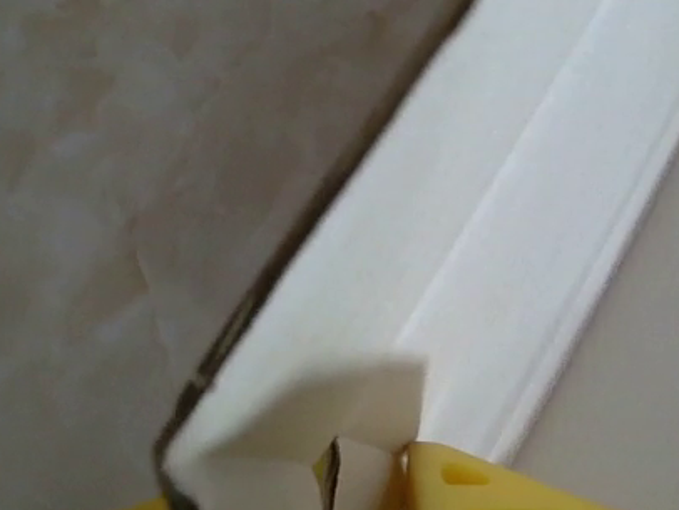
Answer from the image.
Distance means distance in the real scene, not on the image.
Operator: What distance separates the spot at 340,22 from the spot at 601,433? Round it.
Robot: around 19 centimetres
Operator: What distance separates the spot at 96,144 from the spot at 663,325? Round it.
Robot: around 23 centimetres
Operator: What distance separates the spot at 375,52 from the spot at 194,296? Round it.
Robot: around 12 centimetres
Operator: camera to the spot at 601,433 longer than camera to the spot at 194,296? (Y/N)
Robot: N
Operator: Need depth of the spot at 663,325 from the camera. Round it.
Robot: around 21 centimetres
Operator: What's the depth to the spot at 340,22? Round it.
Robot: around 27 centimetres
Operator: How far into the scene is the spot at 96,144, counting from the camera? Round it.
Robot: around 28 centimetres
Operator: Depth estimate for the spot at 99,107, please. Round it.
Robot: around 29 centimetres
